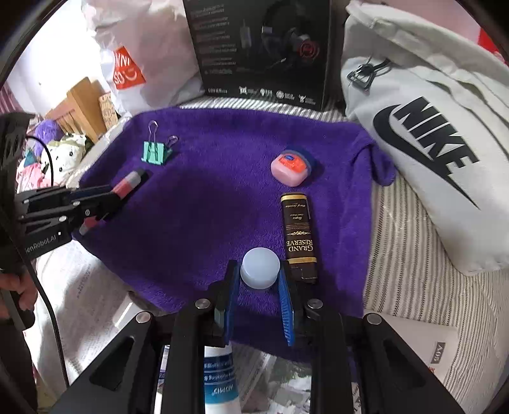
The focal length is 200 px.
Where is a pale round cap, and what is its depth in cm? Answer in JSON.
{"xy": [260, 262], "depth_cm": 11.2}
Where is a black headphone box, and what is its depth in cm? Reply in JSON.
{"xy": [258, 49], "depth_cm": 19.8}
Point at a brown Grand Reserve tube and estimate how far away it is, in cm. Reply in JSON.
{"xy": [299, 247], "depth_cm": 14.2}
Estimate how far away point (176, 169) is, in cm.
20.9
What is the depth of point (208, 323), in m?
0.071
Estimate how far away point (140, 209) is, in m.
0.187
